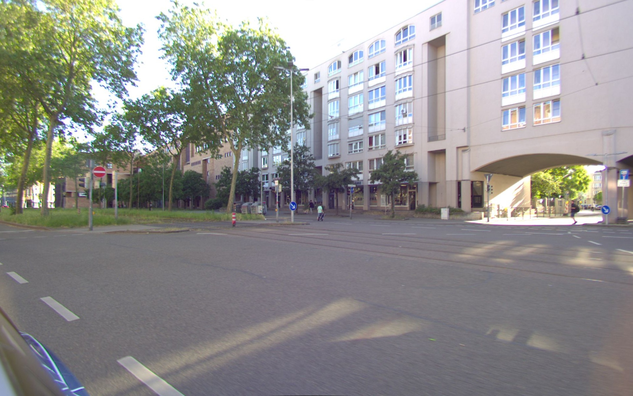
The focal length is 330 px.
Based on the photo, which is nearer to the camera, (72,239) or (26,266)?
(26,266)

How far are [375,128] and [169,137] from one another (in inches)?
1021

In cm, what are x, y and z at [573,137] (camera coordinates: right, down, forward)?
(1923, -426, 2414)

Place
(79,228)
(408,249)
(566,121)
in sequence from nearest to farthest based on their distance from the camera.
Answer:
(408,249) → (79,228) → (566,121)

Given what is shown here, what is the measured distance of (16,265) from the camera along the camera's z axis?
7557mm

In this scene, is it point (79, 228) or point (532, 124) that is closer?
point (79, 228)

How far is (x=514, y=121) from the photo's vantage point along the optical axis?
28.6 m

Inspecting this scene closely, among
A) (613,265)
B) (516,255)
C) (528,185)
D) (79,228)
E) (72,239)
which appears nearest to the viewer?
(613,265)

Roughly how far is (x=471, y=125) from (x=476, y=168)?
3782 millimetres

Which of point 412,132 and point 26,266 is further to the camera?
point 412,132

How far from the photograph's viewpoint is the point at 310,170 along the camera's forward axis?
40428mm

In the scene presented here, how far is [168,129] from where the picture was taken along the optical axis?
35.1 metres

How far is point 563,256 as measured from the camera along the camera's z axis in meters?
8.51

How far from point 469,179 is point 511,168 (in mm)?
6396

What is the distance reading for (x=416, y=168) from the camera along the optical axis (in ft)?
111

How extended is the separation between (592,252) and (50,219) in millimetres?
26575

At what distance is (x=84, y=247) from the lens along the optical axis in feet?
35.6

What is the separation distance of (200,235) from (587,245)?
1443 centimetres

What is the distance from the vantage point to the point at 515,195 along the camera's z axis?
119ft

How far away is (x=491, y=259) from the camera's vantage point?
8.08 m

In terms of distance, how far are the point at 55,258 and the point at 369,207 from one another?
110 feet

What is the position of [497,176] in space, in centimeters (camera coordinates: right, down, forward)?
(1891, -207, 3346)

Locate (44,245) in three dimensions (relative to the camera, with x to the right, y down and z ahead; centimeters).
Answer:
(-944, 165, 1162)
